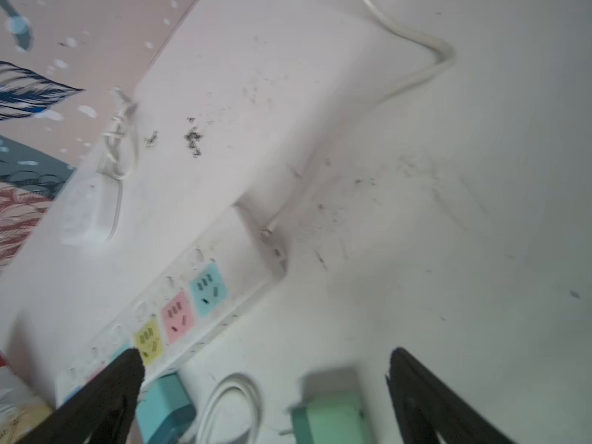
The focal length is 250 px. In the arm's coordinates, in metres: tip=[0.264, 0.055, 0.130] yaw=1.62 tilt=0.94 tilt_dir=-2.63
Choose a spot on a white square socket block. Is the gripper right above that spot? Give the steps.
White square socket block: pixel (230, 265)
Spot straight below the gripper: (343, 336)
Gap right in the picture ~ -0.082 m
Gap up in the picture ~ 0.053 m
Picture right, in the arm's axes = (cos(yaw), sin(yaw)) = (cos(1.62), sin(1.62)) = (-0.049, 0.999)
Picture up, in the arm's axes = (-sin(yaw), cos(yaw)) = (-0.999, -0.049)
Move = gap right * picture right + gap up * picture up = -0.082 * (-0.049, 0.999) + 0.053 * (-0.999, -0.049) = (-0.049, -0.085) m
New position = tip + move = (0.264, 0.055) + (-0.049, -0.085) = (0.215, -0.030) m
Distance to move = sqrt((-0.049)**2 + (-0.085)**2) = 0.098 m
Lined up (within 0.02 m)? 0.098 >= 0.02, so no
